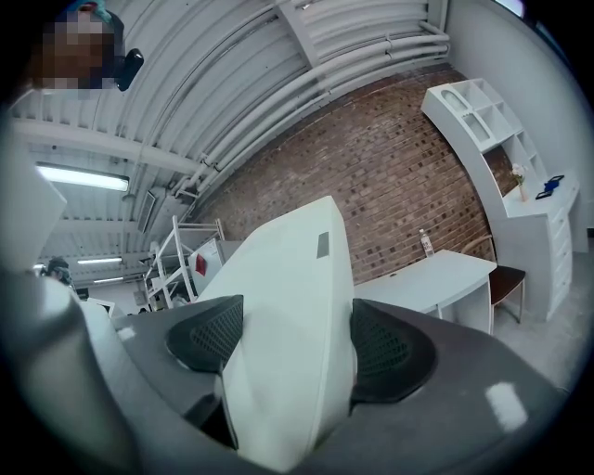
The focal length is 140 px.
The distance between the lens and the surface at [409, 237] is 955 mm.
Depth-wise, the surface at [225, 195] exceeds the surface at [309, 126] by 543 mm.
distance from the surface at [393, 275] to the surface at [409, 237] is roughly 332 mm
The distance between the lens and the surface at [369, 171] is 1088 mm.
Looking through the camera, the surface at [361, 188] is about 1124 mm away.
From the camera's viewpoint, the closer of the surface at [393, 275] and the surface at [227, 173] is the surface at [393, 275].
